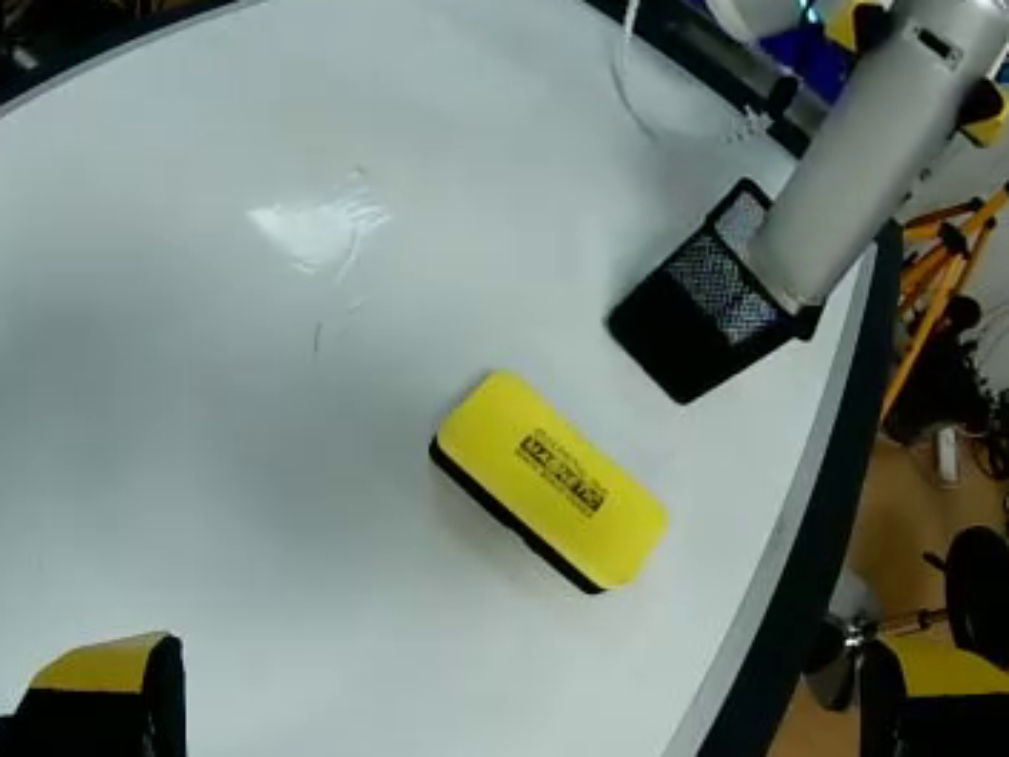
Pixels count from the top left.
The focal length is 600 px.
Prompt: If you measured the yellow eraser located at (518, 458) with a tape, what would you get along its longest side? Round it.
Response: 11 centimeters

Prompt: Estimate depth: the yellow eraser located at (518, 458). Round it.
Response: 27 centimeters

